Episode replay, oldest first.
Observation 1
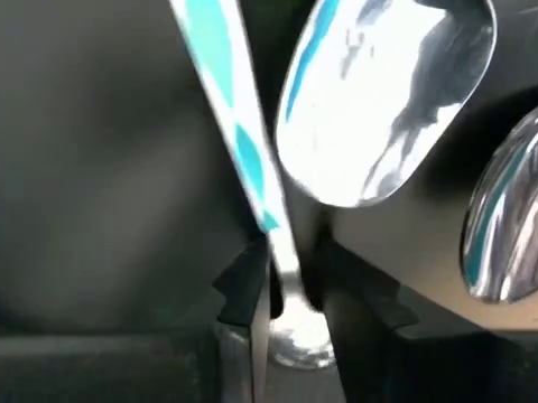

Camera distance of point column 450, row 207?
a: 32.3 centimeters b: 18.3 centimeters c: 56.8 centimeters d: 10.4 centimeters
d: 10.4 centimeters
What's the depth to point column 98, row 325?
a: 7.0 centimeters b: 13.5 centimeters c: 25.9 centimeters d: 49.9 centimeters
b: 13.5 centimeters
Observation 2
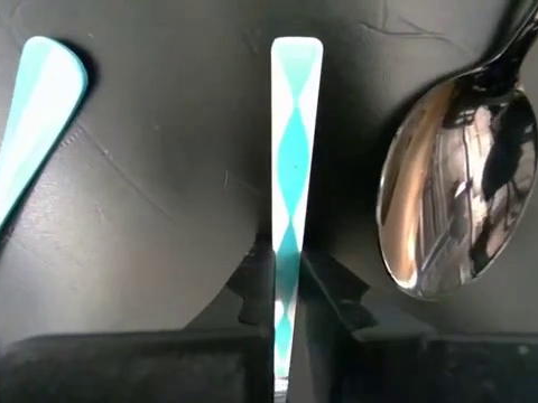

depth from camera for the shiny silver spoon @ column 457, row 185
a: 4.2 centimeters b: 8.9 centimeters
b: 8.9 centimeters
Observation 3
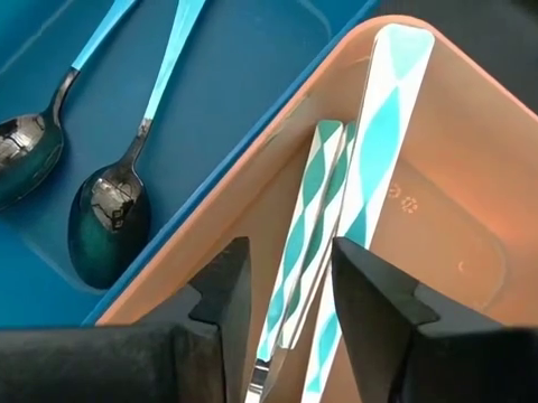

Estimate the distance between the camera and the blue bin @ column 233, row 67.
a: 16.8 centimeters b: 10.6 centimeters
a: 16.8 centimeters
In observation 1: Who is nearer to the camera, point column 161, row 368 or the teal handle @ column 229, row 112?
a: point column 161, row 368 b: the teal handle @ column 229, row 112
a: point column 161, row 368
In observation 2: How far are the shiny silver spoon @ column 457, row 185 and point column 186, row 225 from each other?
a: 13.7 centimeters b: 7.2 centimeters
b: 7.2 centimeters
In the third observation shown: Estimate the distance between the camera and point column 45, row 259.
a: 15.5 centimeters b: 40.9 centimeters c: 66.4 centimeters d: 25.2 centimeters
a: 15.5 centimeters
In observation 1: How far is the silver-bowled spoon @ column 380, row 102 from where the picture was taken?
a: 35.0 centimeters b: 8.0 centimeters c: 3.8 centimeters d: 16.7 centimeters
b: 8.0 centimeters
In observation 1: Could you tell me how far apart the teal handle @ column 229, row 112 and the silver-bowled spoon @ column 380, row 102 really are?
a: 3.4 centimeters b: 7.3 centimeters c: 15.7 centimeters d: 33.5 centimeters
a: 3.4 centimeters
